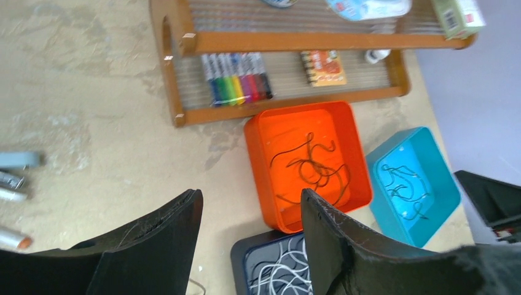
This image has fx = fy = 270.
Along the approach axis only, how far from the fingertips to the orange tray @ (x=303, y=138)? approx. 9.9 in
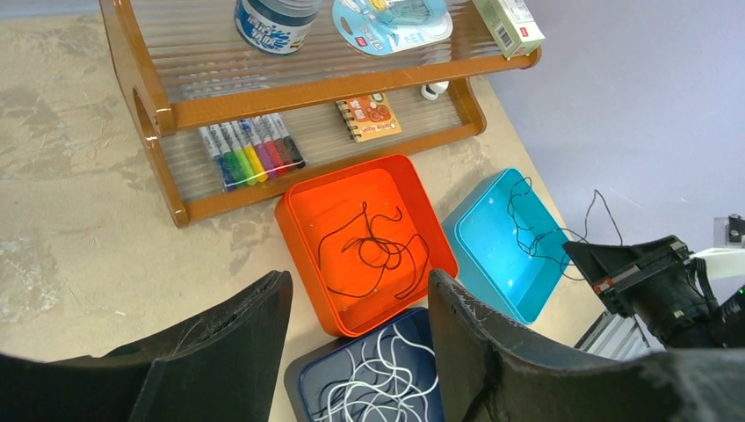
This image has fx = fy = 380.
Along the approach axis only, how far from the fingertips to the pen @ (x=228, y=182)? approx. 8.7 in
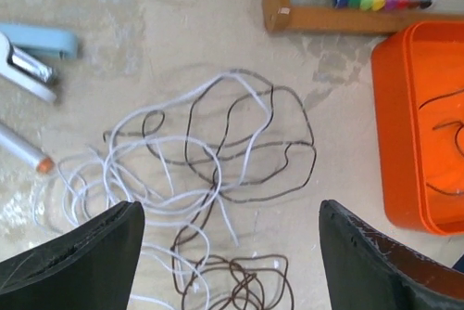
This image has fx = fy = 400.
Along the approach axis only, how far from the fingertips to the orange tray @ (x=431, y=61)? approx. 9.9 in
